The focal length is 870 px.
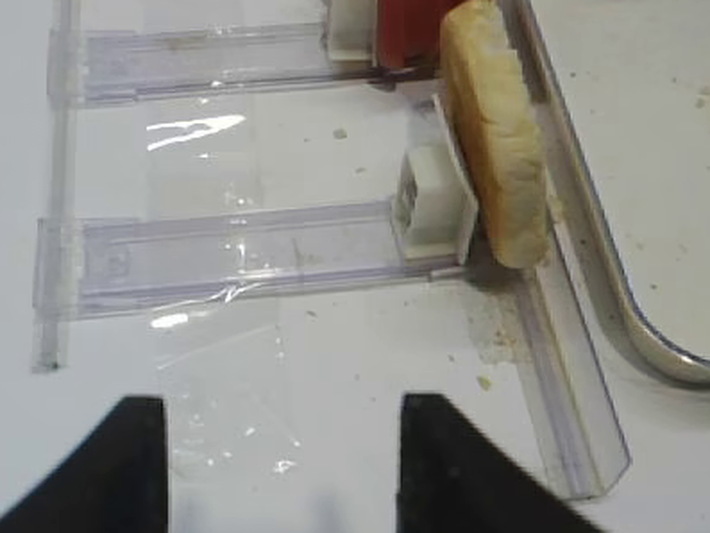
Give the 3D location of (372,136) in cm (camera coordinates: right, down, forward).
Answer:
(0.8, -6.2, 41.7)

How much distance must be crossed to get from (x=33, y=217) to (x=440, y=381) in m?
0.191

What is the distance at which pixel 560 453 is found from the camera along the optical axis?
326mm

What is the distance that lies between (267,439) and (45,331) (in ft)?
0.335

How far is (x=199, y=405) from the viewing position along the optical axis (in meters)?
0.334

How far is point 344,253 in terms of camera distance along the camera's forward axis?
0.376 m

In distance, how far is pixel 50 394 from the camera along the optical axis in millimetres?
332

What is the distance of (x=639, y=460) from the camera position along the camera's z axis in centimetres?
32.6

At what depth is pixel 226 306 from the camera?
36.1cm

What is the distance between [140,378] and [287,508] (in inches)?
3.08

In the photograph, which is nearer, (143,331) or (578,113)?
(143,331)

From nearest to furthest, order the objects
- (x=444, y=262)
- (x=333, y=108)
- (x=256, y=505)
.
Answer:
1. (x=256, y=505)
2. (x=444, y=262)
3. (x=333, y=108)

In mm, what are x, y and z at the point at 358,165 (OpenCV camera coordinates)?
(2, -47, 406)

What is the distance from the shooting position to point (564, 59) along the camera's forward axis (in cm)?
42.6

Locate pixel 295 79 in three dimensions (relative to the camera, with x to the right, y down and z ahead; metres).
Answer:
(-0.029, -0.093, 0.434)

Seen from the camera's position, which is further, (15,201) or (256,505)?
(15,201)

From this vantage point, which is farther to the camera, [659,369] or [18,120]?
[18,120]

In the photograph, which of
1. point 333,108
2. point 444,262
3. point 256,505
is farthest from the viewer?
point 333,108

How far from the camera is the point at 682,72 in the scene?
0.425 meters

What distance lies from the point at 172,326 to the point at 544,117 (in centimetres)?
19.3

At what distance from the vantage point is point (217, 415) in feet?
1.091

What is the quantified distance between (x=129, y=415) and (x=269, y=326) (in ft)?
0.822

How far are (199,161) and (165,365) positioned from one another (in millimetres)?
106
